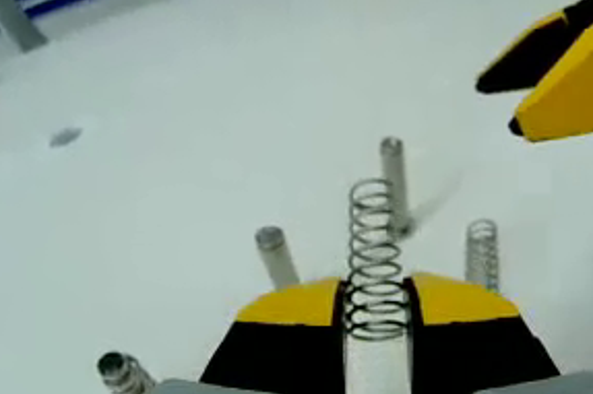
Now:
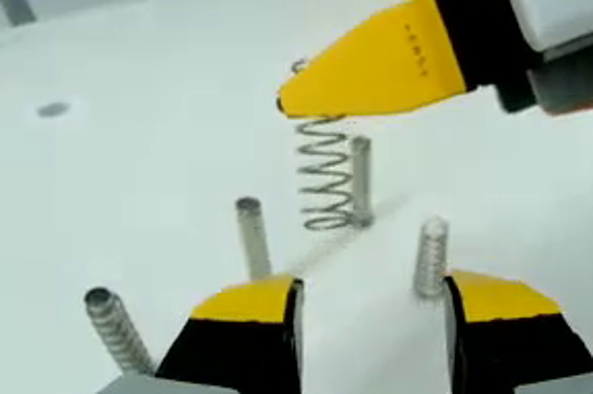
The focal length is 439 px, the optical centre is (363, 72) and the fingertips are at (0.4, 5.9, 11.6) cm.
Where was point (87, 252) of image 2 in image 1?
[109, 291]
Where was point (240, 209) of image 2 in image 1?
[261, 243]
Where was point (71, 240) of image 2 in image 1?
[93, 273]
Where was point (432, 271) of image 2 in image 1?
[483, 274]
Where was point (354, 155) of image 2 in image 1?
[386, 160]
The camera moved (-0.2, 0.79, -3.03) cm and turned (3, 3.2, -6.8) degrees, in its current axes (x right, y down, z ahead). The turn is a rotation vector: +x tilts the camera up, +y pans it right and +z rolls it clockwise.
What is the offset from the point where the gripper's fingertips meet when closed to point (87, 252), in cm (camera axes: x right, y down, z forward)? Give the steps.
Match in image 1: (109, 291)
Lens distortion: too large to triangulate
Depth: about 21.1 cm
Right of the camera: about -16.7 cm
Down from the camera: about 10.9 cm
From the fingertips = (right, down, depth) - fingertips = (-16.7, 10.9, 21.1) - (0.4, 5.9, 11.6) = (-17.1, 5.0, 9.5) cm
Between the fingers? no
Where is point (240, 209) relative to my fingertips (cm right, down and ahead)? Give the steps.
Match in image 1: (261, 243)
Lens distortion: large, but it has little effect on this depth
Without the rotation = (261, 243) rotated by (-3, -3.2, 6.8) degrees = (210, 258)
Parallax in y = 258 - 209 = 49 px
Pixels from centre = 258 - 72 = 186 px
Depth = (focal length * move down - pixels from centre * move ahead) / parallax = (439 * 0.79 - 186 * (-3.03)) / 49 = (346.81 - (-563.58)) / 49 = 910.39 / 49 = 18.6 cm
Right of the camera: about -5.5 cm
Down from the camera: about 6.2 cm
From the fingertips = (right, down, depth) - fingertips = (-5.5, 6.2, 18.6) - (0.4, 5.9, 11.6) = (-5.9, 0.3, 7.0) cm
Between the fingers? no
